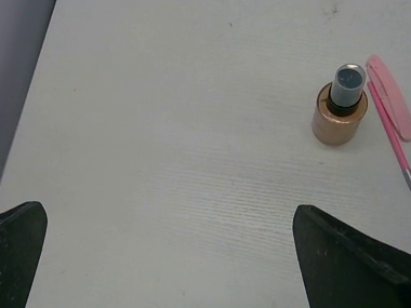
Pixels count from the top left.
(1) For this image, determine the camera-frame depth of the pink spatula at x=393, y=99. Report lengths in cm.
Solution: Roughly 35.5 cm from the viewpoint.
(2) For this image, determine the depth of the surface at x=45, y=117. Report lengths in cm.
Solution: Roughly 41.1 cm from the viewpoint.
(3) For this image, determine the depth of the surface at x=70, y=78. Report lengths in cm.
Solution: Roughly 41.8 cm from the viewpoint.
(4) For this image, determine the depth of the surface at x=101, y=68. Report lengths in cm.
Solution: Roughly 41.6 cm from the viewpoint.
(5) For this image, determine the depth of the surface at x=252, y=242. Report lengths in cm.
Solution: Roughly 34.5 cm from the viewpoint.
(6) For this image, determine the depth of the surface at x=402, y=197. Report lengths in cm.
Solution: Roughly 33.6 cm from the viewpoint.
